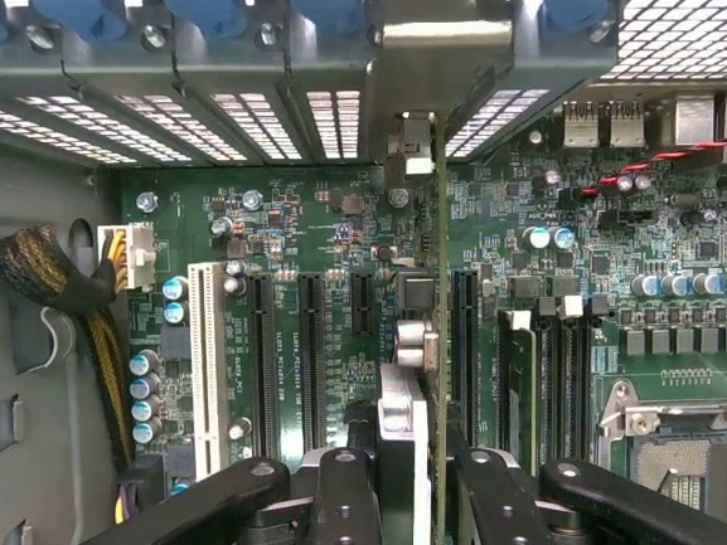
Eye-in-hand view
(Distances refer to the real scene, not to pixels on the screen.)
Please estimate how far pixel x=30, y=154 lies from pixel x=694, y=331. 0.251 meters.
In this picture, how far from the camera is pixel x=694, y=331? 0.199 meters.
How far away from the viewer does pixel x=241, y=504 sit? 0.091 meters.
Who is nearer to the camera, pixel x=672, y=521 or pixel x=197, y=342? Pixel x=672, y=521.
